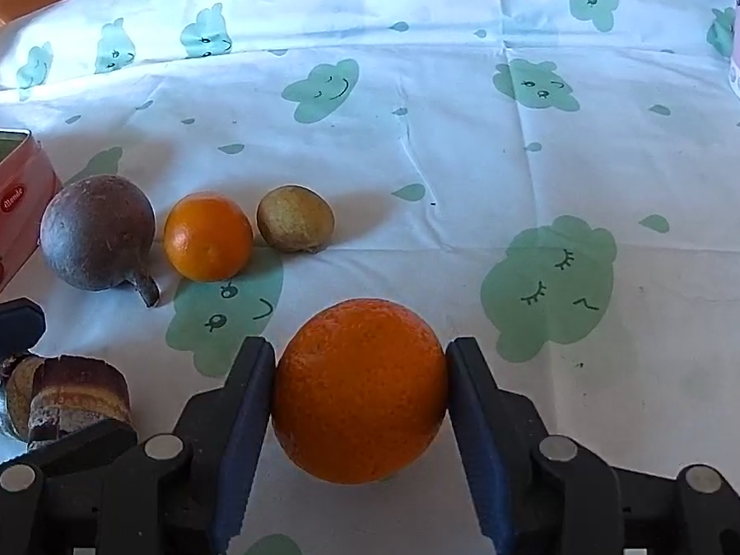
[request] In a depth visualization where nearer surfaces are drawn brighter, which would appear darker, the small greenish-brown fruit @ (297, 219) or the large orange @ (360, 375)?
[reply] the small greenish-brown fruit
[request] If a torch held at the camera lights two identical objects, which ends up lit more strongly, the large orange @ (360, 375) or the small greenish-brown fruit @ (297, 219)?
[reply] the large orange
